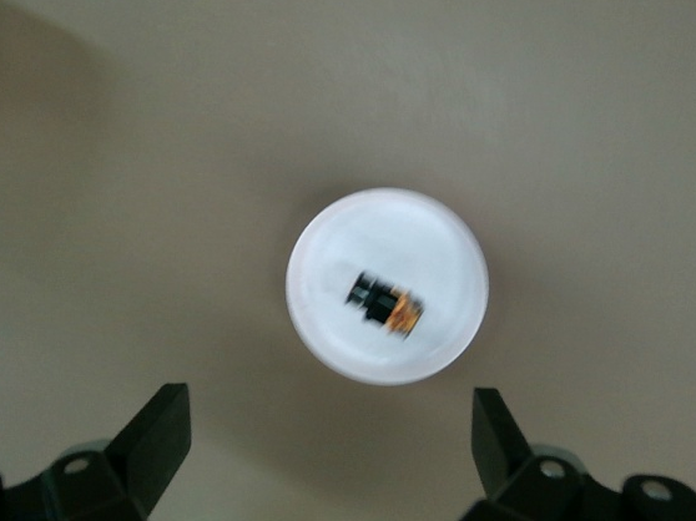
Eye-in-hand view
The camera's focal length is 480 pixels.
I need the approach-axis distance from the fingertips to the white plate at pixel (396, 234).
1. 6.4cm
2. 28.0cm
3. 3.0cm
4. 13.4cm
2
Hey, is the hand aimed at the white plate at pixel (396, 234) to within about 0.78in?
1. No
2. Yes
1
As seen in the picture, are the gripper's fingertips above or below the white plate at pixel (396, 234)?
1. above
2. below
2
